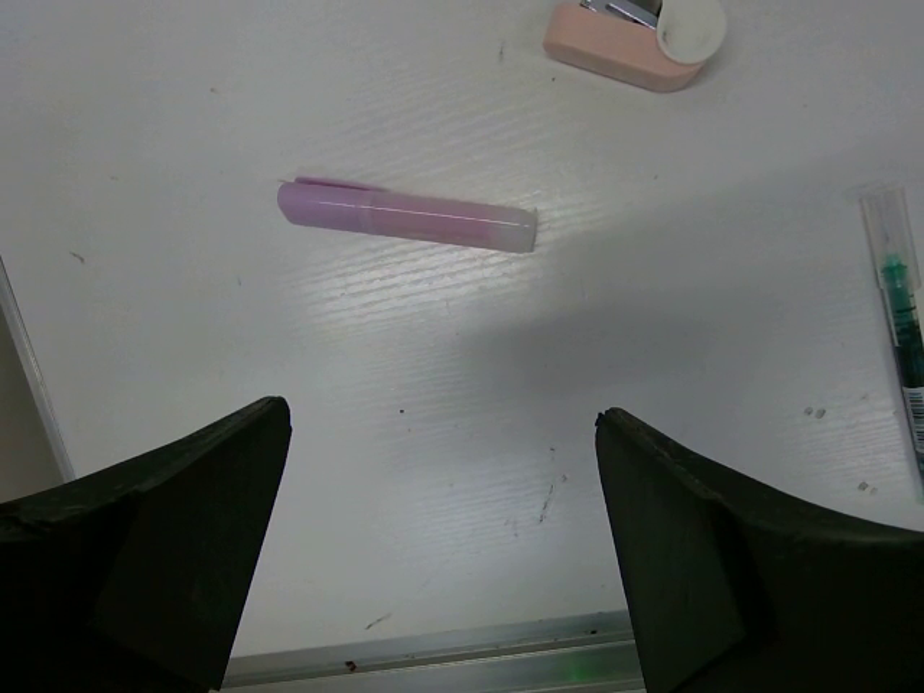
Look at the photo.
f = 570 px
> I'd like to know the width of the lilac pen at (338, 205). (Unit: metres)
0.019 metres
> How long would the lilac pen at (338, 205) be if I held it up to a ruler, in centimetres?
11.9 centimetres
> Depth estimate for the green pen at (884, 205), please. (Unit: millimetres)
233 millimetres
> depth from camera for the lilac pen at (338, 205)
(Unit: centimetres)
25.5 centimetres
